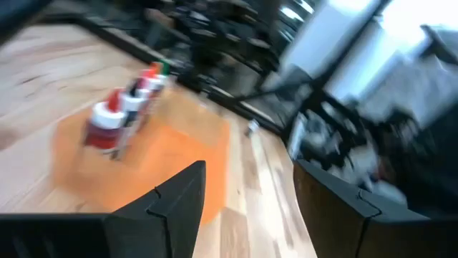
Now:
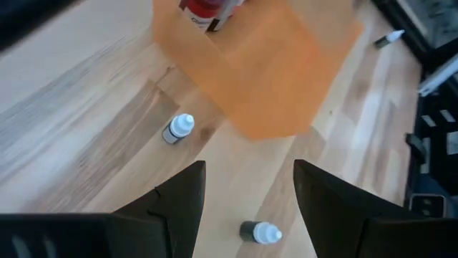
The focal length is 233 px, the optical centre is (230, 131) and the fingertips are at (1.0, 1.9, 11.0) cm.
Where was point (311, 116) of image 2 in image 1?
[223, 198]
